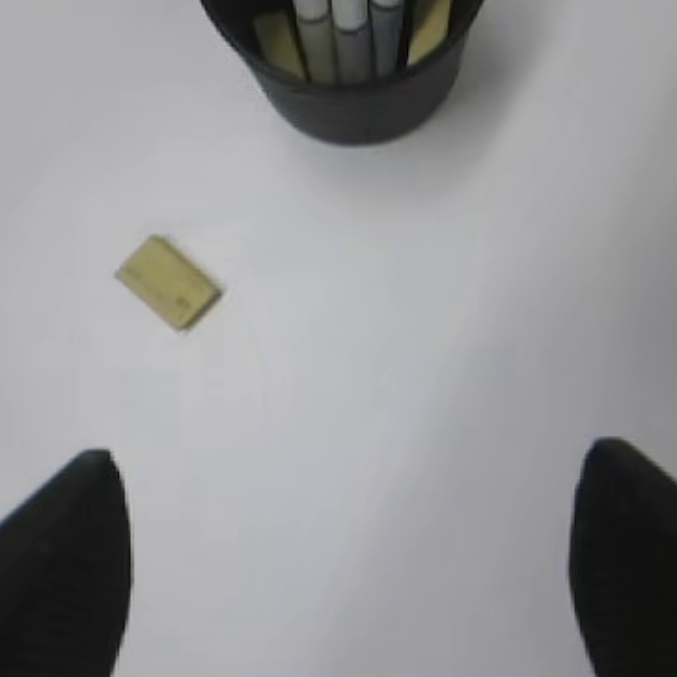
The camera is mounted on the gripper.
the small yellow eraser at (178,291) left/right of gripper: left
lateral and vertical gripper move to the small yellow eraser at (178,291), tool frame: left by 6 centimeters, then down by 5 centimeters
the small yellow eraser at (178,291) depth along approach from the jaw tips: 21 centimeters
